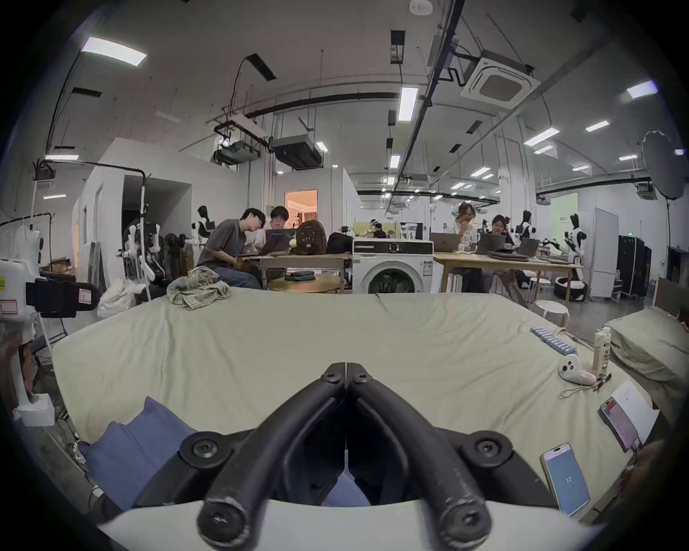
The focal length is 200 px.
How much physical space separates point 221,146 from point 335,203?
12.422 ft

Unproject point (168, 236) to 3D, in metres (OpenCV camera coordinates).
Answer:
(-4.028, -0.900, 3.471)

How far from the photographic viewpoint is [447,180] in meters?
5.95

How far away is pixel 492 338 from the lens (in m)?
0.52

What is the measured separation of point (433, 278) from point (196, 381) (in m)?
1.54

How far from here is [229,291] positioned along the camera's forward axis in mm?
976

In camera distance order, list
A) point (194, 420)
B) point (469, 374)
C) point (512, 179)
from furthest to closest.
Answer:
1. point (512, 179)
2. point (469, 374)
3. point (194, 420)

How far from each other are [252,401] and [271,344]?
0.758 feet

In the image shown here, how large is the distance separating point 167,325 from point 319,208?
5.88 meters

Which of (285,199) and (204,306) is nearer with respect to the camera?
(204,306)

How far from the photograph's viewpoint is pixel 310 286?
1.85 meters

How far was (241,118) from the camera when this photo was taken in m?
3.07

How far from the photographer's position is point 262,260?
1566 millimetres

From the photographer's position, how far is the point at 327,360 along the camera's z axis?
0.48 m

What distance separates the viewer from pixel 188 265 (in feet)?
11.58

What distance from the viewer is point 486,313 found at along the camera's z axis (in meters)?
0.73

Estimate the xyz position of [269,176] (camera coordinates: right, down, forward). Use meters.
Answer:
(-2.324, -3.102, 5.607)

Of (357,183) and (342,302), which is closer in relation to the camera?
(342,302)

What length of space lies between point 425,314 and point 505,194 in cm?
622.5

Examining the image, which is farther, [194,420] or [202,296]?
[202,296]

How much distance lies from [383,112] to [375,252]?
16.352 ft

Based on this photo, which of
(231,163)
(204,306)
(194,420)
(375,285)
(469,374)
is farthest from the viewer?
(231,163)

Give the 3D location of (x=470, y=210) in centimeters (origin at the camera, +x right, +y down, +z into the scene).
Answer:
(147.3, -76.7, 200.6)
